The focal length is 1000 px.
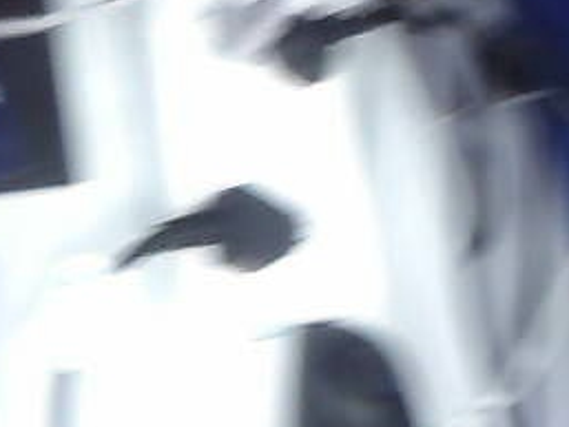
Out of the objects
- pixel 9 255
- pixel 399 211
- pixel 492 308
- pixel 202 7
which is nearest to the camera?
pixel 9 255

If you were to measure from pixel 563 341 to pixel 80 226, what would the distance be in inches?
14.86

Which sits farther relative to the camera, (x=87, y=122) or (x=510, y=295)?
(x=510, y=295)

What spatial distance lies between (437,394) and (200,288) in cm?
15.0

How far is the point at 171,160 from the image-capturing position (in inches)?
15.16

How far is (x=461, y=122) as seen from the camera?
634 millimetres

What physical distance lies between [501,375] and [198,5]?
0.306 m

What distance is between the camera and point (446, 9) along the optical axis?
65.0 centimetres

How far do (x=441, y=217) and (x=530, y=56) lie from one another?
0.521ft

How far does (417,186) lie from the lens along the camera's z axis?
503 mm

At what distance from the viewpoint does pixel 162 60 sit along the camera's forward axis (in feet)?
1.299

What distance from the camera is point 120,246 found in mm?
388

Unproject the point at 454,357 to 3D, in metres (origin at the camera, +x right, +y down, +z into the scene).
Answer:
(0.083, 0.070, 0.487)

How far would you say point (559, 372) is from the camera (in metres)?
0.633

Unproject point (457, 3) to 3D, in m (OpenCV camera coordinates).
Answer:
(0.115, -0.140, 0.665)

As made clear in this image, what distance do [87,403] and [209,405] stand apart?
0.171 ft

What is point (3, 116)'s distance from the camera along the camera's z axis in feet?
1.210

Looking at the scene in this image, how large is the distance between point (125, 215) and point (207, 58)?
72 millimetres

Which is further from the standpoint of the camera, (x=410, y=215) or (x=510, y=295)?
(x=510, y=295)

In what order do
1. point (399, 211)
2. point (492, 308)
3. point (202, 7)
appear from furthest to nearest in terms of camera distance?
point (492, 308) → point (399, 211) → point (202, 7)

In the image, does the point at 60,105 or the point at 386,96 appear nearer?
the point at 60,105

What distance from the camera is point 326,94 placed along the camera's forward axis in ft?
1.444

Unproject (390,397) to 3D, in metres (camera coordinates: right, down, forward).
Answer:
(0.046, 0.079, 0.431)
